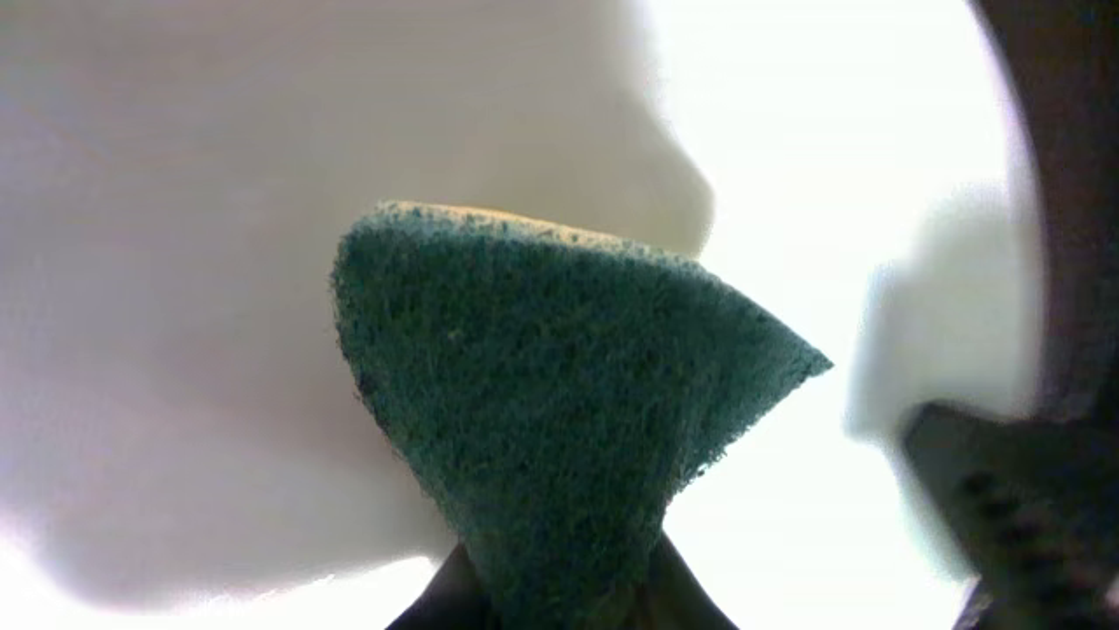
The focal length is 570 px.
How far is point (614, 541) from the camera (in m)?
0.064
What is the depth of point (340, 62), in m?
0.071
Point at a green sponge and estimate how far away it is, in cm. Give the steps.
Position in the image: (560, 420)
Edge pixels: (351, 231), (671, 497)
Size in the image = √((671 - 351)² + (497 - 231)²) = 416 px
True size ≈ 4.8 cm
Distance from the camera = focal length · true size / size in the image = 570 · 4.8 / 416 = 6.6 cm
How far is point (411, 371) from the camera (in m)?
0.065
